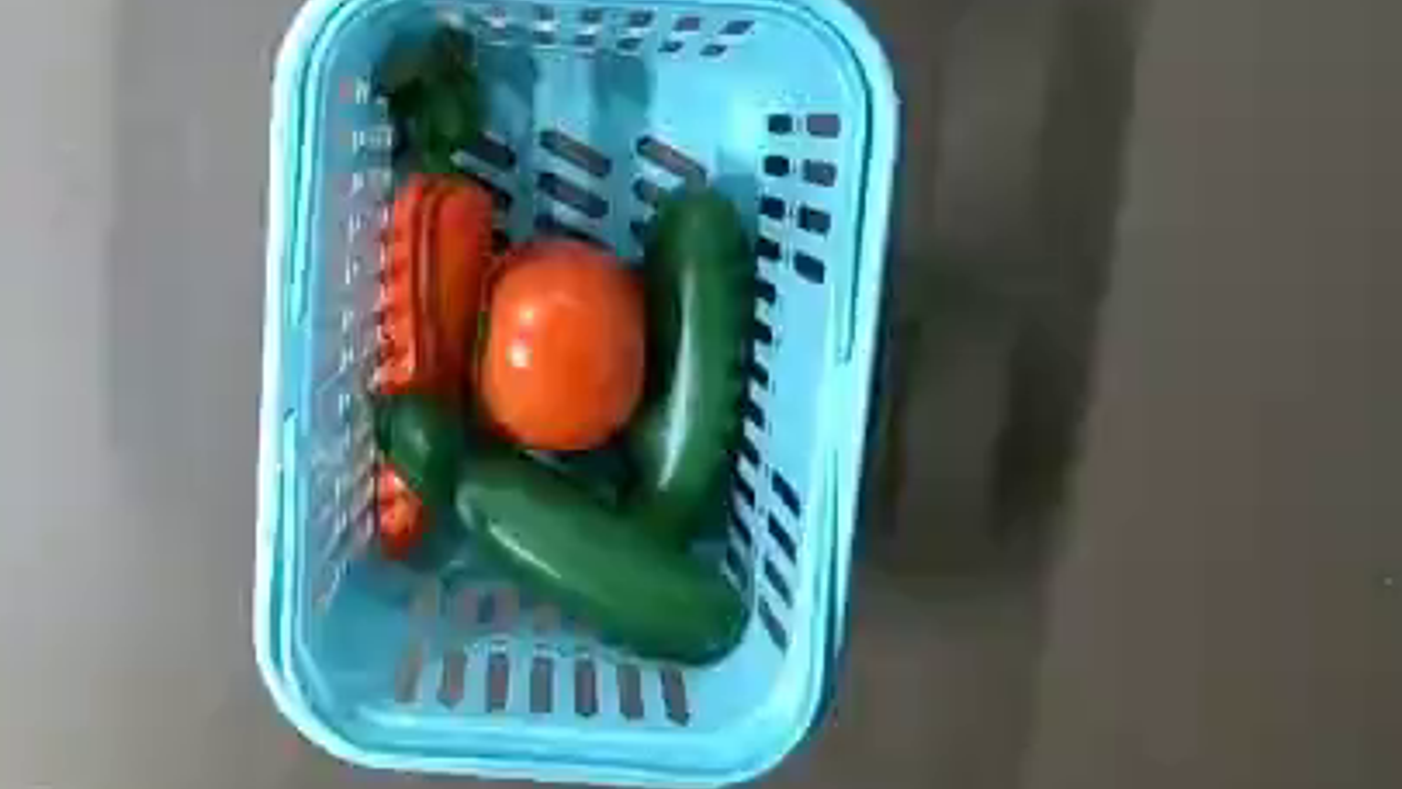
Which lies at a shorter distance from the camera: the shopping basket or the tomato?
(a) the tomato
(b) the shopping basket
b
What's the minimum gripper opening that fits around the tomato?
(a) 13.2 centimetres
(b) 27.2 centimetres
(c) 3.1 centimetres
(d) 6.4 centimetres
d
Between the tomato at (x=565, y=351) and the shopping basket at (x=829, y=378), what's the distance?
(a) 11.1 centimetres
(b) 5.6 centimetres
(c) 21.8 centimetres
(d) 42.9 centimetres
a
